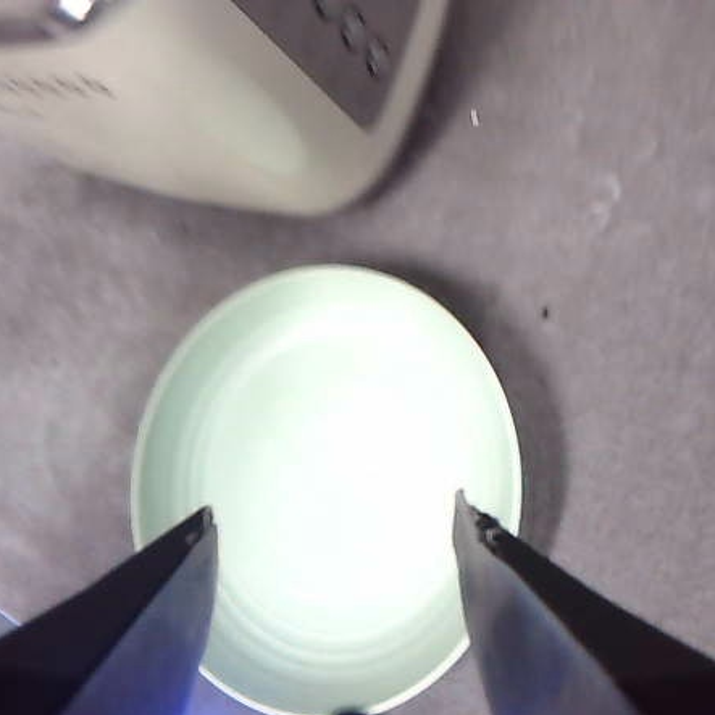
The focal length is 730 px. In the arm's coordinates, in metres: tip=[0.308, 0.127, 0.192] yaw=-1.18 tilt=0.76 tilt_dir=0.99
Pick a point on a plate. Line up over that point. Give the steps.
Plate: at (330, 370)
Going straight down, the gripper lands at: (554, 546)
Offset right in the picture ≈ -0.098 m
Offset up in the picture ≈ 0.082 m
Picture right, in the arm's axes = (cos(yaw), sin(yaw)) = (cos(-1.18), sin(-1.18)) = (0.381, -0.925)
Picture up, in the arm's axes = (-sin(yaw), cos(yaw)) = (0.925, 0.381)
Move = offset right * picture right + offset up * picture up = -0.098 * (0.381, -0.925) + 0.082 * (0.925, 0.381) = (0.039, 0.122) m
Target = tip + move = (0.308, 0.127) + (0.039, 0.122) = (0.347, 0.249) m
Distance to move = sqrt(0.039^2 + 0.122^2) = 0.128 m
Already lined up (within 0.02 m)? 0.128 >= 0.02, so no
